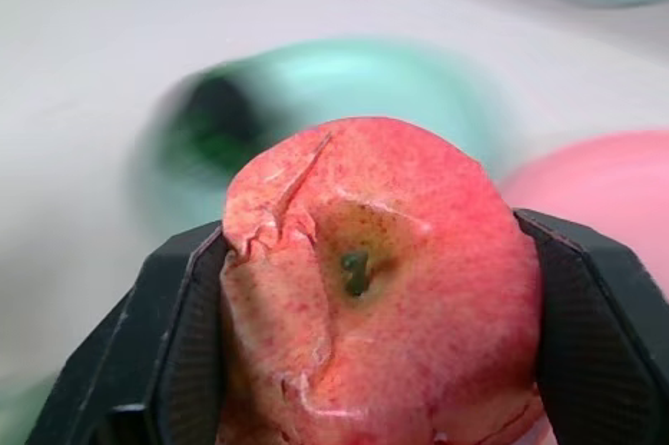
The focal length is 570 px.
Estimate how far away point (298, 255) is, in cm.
8.5
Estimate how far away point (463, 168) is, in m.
0.094
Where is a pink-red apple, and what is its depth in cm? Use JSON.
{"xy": [383, 417], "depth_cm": 7.2}
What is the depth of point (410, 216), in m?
0.087
